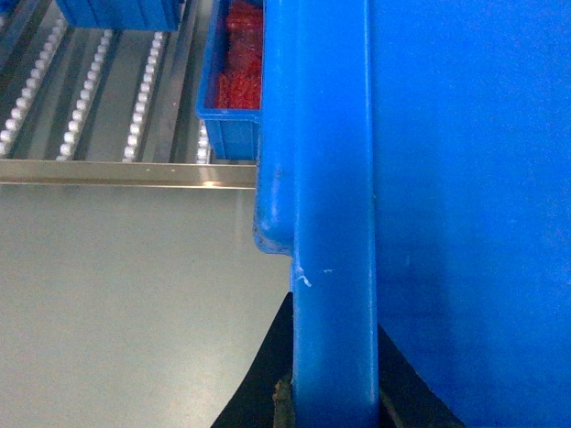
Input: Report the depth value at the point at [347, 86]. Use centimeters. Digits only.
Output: 7.5
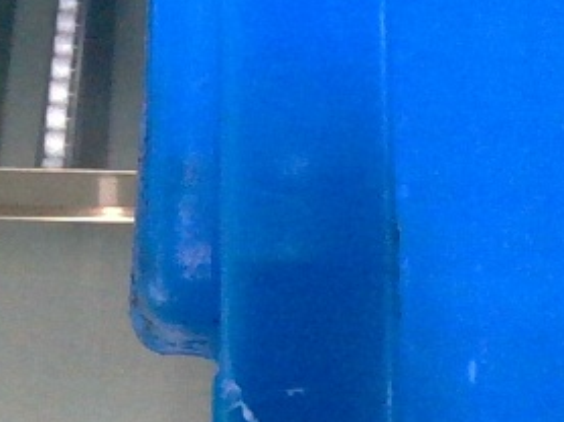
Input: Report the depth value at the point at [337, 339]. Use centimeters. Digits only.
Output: 6.7
